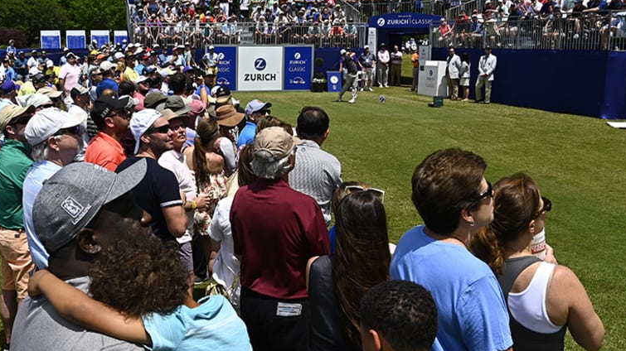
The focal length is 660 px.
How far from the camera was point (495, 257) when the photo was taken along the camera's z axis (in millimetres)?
3319

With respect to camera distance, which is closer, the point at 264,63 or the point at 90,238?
the point at 90,238

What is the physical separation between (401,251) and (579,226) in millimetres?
8086

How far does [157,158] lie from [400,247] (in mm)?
3124

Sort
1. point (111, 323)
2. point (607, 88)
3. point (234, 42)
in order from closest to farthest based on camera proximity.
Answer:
point (111, 323), point (607, 88), point (234, 42)

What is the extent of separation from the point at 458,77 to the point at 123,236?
25700 millimetres

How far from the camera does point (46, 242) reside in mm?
2340

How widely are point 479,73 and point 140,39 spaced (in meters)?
17.8

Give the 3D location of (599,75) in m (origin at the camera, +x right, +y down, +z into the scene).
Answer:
(9.36, -3.26, 21.29)

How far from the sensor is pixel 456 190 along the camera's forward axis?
9.98 feet

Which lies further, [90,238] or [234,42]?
[234,42]

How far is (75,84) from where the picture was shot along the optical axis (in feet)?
58.2

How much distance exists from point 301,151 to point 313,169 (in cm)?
22

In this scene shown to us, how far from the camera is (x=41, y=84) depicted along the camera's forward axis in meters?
15.1

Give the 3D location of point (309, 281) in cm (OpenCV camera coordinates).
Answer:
(-2, 56, 353)

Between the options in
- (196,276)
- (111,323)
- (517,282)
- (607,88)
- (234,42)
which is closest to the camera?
(111,323)

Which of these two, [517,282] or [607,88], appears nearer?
[517,282]

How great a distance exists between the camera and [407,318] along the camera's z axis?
241 cm

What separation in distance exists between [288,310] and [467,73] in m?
23.7

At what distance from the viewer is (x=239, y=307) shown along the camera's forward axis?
16.0 ft

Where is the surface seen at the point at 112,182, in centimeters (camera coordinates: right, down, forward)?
(-74, 3, 244)

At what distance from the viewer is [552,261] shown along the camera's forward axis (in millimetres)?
3738

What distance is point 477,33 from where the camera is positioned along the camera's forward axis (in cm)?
2838
